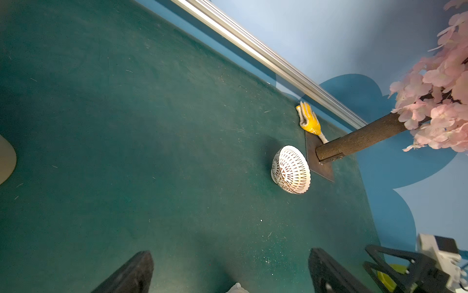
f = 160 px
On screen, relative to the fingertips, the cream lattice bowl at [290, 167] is higher.
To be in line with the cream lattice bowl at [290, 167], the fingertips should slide 0.146 m right.
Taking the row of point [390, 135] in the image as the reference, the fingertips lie below it.
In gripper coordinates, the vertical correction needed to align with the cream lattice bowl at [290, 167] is 0.112 m down.
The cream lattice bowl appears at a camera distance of 0.402 m.
